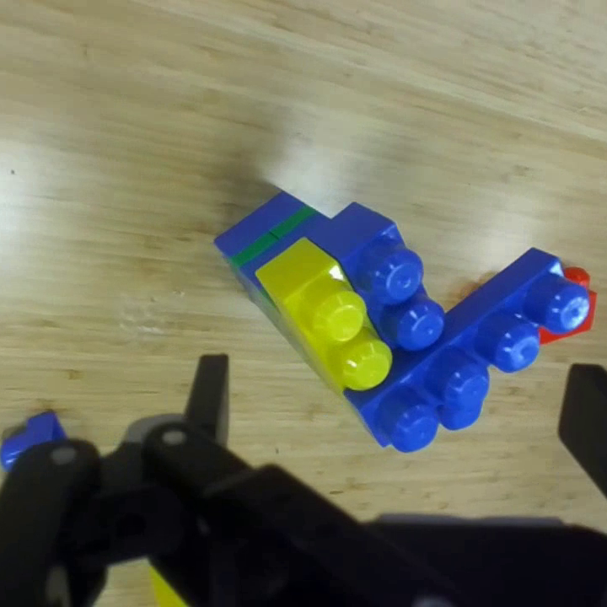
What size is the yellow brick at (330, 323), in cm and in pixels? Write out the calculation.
Physical span ≈ 7.8 cm
Endpoints: (283, 251), (372, 386)
Span in pixels = √((372 - 283)² + (386 - 251)²) = 162 px
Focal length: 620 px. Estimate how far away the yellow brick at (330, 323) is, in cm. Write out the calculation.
Distance from the camera = focal length · physical span / span in pixels = 620 · 7.8 / 162 = 29.9 cm
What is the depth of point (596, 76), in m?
0.51
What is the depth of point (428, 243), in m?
0.51
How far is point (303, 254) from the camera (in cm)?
29.8
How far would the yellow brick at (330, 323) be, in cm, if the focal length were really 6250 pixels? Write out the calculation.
Distance from the camera = focal length · physical span / span in pixels = 6250 · 7.8 / 162 = 300.9 cm
